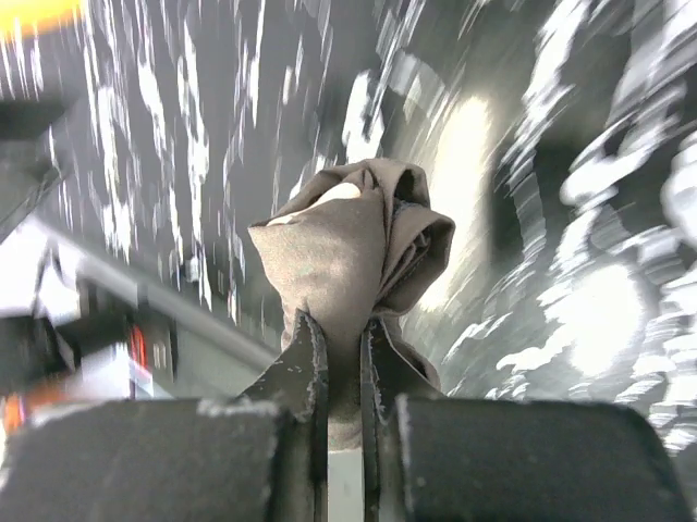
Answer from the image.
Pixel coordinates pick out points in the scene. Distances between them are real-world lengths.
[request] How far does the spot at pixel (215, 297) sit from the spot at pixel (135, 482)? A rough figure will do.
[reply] 38 cm
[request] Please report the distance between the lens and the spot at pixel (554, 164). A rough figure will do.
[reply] 20 cm
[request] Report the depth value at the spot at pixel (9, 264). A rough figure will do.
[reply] 63 cm
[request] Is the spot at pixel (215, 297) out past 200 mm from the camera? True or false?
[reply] true
